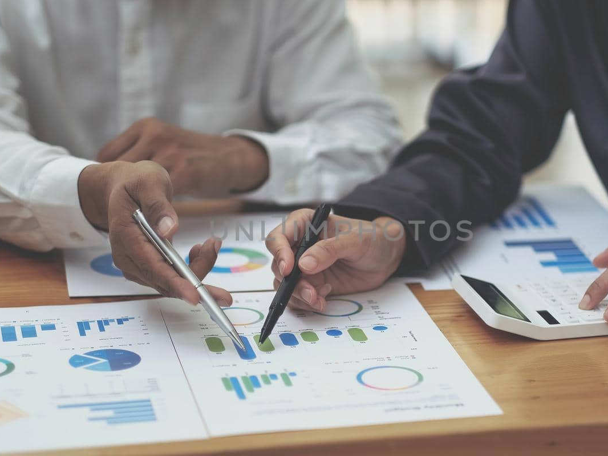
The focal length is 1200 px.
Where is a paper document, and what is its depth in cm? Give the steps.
Position in the image: (324, 366)
Opposite edges: (182, 360), (474, 376)
Size in the image = sqrt((474 - 182)^2 + (376 - 360)^2) = 292 px
Actual size ≈ 20.8 cm
Distance from the camera = focal length * actual size / size in the image = 1200 * 20.8 / 292 = 85.5 cm
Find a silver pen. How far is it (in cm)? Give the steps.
Position in the image: (188, 276)
Opposite edges: (135, 212), (244, 349)
Size in the image = sqrt((244 - 135)^2 + (349 - 212)^2) = 175 px
Actual size ≈ 13.2 cm
Distance from the camera = focal length * actual size / size in the image = 1200 * 13.2 / 175 = 90.5 cm
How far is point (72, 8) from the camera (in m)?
1.27
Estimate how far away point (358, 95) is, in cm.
135.3
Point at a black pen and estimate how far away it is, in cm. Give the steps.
Position in the image: (295, 271)
Opposite edges: (262, 343), (325, 204)
Size in the image = sqrt((325 - 262)^2 + (343 - 204)^2) = 153 px
Actual size ≈ 11.7 cm
Distance from the camera = focal length * actual size / size in the image = 1200 * 11.7 / 153 = 91.8 cm
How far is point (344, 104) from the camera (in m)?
1.34
